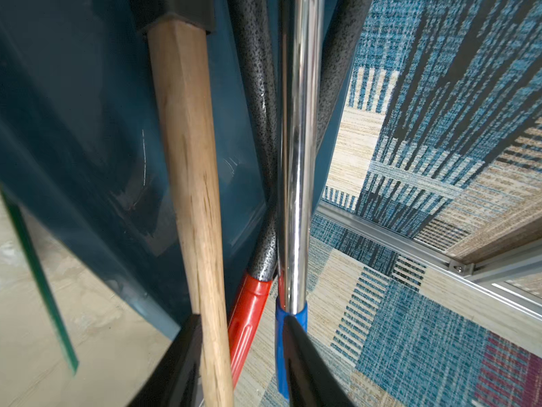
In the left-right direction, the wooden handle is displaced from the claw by 27 millimeters to the left.
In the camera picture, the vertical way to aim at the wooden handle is up.
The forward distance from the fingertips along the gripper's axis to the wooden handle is 43 millimeters.
